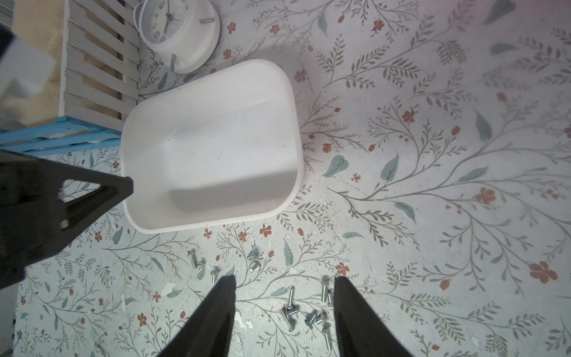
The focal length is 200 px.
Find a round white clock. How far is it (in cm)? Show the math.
Position in the image: (177, 26)
Endpoints: (140, 36), (218, 36)
Apparent span = 218 - 140 = 78 px
Actual span: about 11.3 cm
Distance from the camera = focal length * actual span / apparent span = 200 * 11.3 / 78 = 29.0 cm
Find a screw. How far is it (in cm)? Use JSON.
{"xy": [290, 322], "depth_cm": 24.8}
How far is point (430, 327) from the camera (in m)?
0.209
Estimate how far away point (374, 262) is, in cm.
22.9
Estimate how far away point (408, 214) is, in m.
0.223
